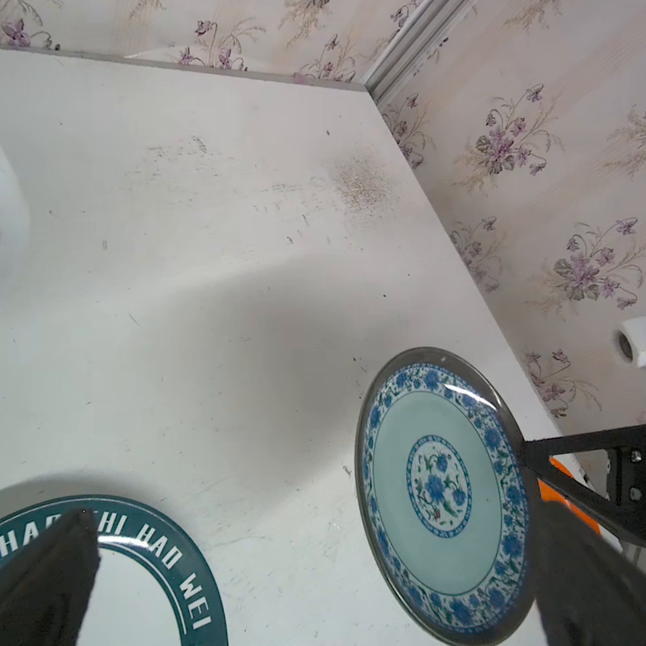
how far in front of the tool tip is the lettered plate seen at (x=155, y=629), along the approach 8.4 cm.
Estimate the left/right move needed to align the gripper with the blue-green patterned plate seen at (x=447, y=490). 7.9 cm to the right.
Teleop check — nudging the hand 9.9 cm forward, would it still be short of the blue-green patterned plate seen at (x=447, y=490)? Reply YES or NO. YES.
The lettered plate seen at (x=155, y=629) is to the right of the end effector, true? Reply YES or NO. NO.
Which one, up or down in the camera frame, makes the tool point straight at the lettered plate seen at (x=155, y=629)? Down.
